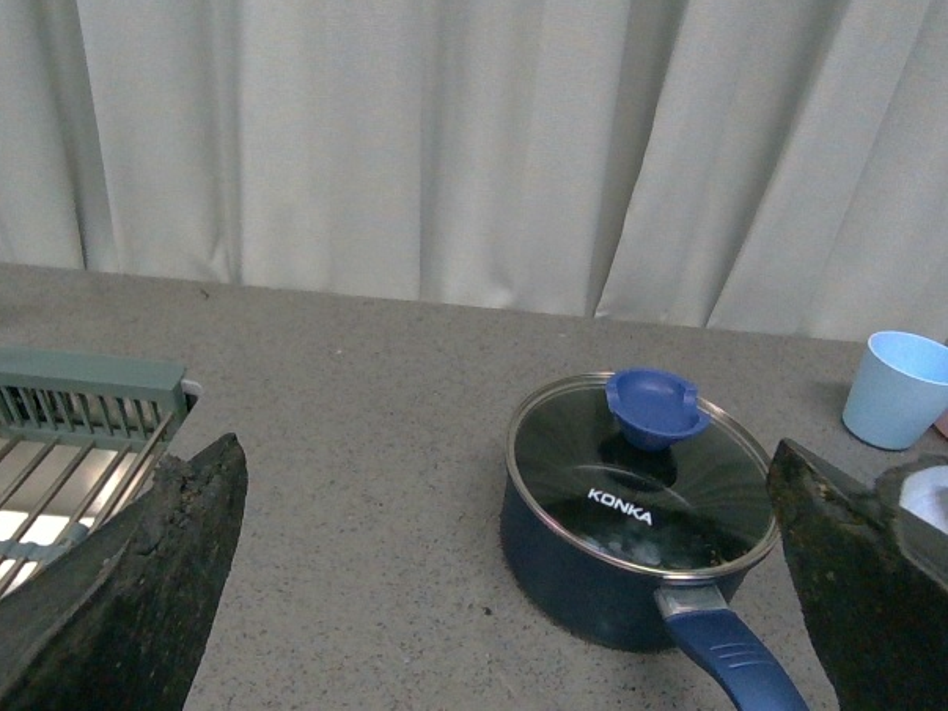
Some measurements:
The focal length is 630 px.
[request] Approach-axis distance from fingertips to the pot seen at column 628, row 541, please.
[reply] ~158mm.
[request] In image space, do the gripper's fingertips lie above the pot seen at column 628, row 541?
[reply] Yes.
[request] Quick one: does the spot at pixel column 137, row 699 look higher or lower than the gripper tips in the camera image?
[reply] Lower.
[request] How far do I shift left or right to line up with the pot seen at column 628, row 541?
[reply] 89mm to the right.
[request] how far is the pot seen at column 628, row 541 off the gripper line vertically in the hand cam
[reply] 192mm down.
